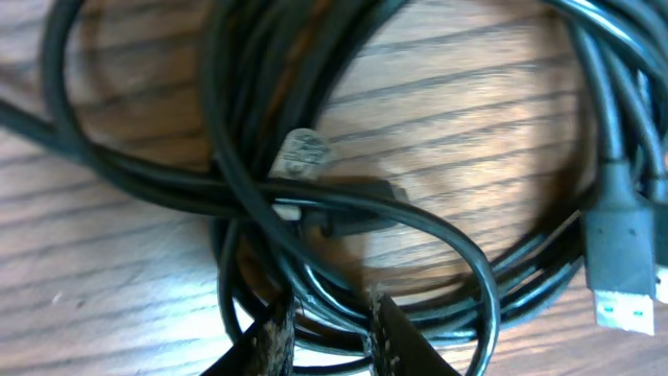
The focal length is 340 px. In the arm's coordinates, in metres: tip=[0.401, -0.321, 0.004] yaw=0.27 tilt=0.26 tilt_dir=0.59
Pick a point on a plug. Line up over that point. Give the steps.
Plug: at (618, 217)
Spot straight below the gripper: (330, 307)
Gap right in the image ≈ 0.077 m
Gap up in the image ≈ 0.026 m
Image right, in the arm's axes = (cos(yaw), sin(yaw)) = (cos(0.27), sin(0.27)) = (0.964, 0.267)
Image up, in the arm's axes = (-sin(yaw), cos(yaw)) = (-0.267, 0.964)
Move = gap right × image right + gap up × image up = 0.077 × (0.964, 0.267) + 0.026 × (-0.267, 0.964) = (0.067, 0.046) m
Target = tip + move = (0.401, -0.321) + (0.067, 0.046) = (0.468, -0.275) m
Length of the move = √(0.067² + 0.046²) = 0.081 m
Lined up before moving (within 0.02 m)? 0.081 ≥ 0.02, so no
